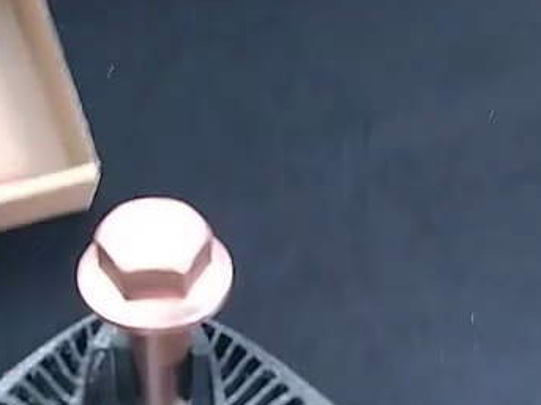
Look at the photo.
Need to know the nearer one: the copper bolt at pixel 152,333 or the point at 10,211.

The copper bolt at pixel 152,333.

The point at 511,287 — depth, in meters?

~0.381 meters.

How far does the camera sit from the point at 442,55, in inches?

~16.3 inches.

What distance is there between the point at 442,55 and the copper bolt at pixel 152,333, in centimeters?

~34.9 centimeters.

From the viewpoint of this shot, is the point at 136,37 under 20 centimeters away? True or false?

False.

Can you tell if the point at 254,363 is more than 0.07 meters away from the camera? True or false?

True.

